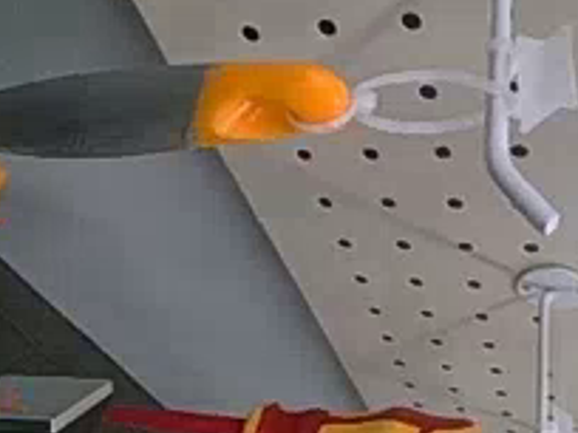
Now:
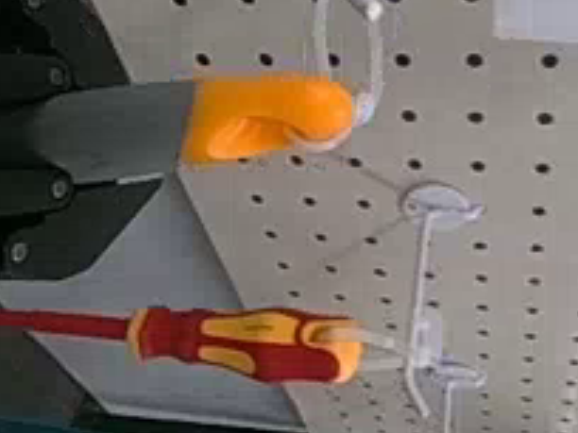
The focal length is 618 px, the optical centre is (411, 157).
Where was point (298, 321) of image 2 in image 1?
[420, 429]
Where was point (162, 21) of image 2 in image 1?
hidden
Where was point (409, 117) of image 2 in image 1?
hidden
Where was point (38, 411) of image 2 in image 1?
out of view
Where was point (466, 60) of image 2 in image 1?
out of view
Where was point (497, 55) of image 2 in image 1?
out of view
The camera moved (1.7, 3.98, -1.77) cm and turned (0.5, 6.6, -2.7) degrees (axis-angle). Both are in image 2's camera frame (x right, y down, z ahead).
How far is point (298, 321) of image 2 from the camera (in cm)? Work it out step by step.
Match in image 1: (420, 429)
Lens distortion: small
Without the rotation = (420, 429) rotated by (-0.5, -6.6, 2.7) degrees = (335, 436)
Shift in y = 436 - 321 = 115 px
Pixels from centre = 436 - 157 = 279 px
Depth = (focal length * move down - pixels from centre * move ahead) / shift = (618 * 3.98 - 279 * (-1.77)) / 115 = (2459.64 - (-493.83)) / 115 = 2953.47 / 115 = 25.7 cm
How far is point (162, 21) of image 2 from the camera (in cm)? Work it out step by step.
Match in image 1: hidden, so can't triangulate
Estimated depth: about 25.0 cm
